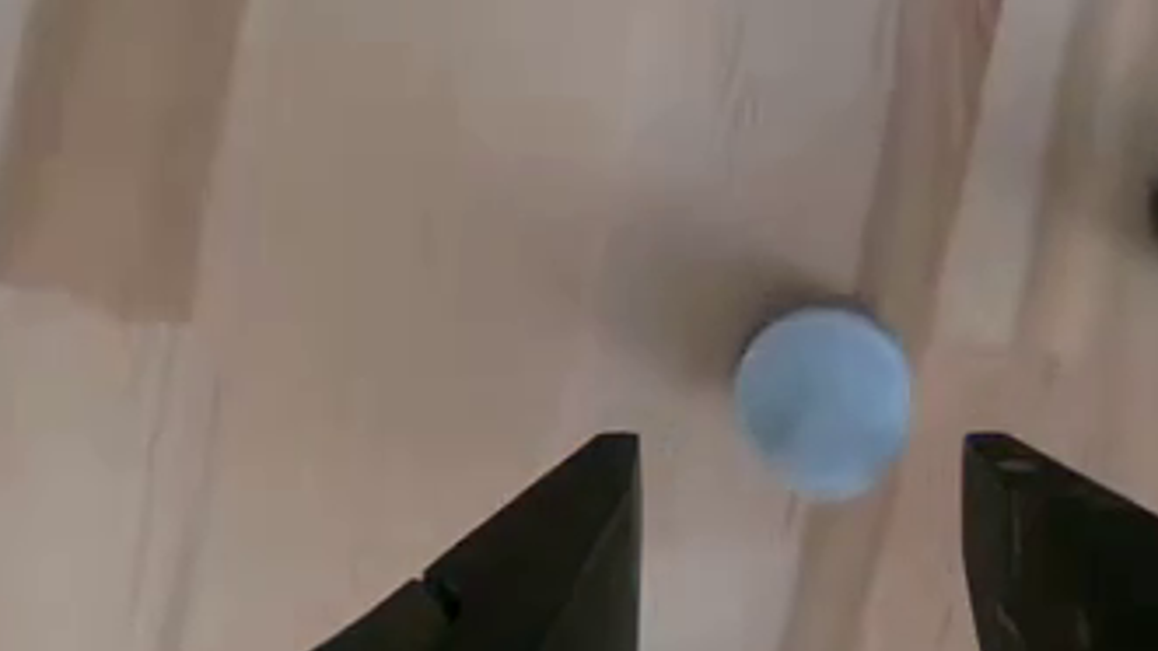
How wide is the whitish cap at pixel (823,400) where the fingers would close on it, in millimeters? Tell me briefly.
It's about 16 mm across.

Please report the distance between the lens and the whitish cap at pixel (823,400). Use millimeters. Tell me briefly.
Close to 101 mm.

